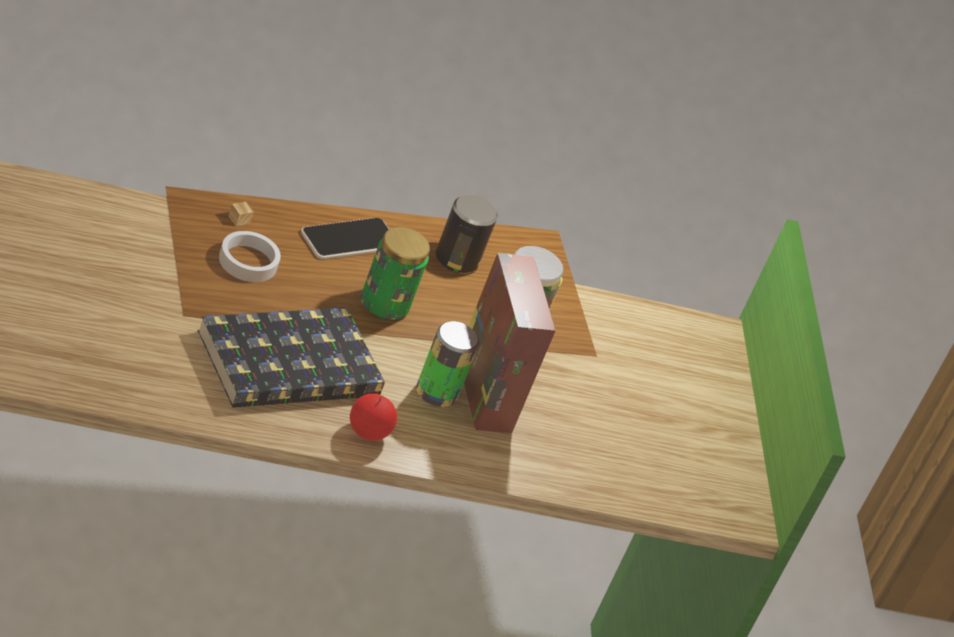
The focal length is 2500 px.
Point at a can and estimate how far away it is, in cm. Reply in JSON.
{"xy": [466, 233], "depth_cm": 396.5}
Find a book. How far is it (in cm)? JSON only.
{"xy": [290, 356], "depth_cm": 370.9}
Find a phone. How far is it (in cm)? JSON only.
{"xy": [345, 238], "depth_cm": 399.0}
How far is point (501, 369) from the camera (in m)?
3.676
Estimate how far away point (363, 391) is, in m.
3.724
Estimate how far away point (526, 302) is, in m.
3.670
